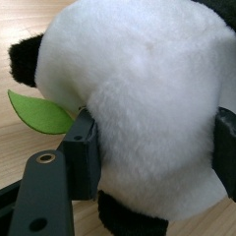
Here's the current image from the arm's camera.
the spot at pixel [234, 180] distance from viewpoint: 0.071 m.
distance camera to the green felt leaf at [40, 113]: 0.122 m.
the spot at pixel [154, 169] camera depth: 0.096 m.
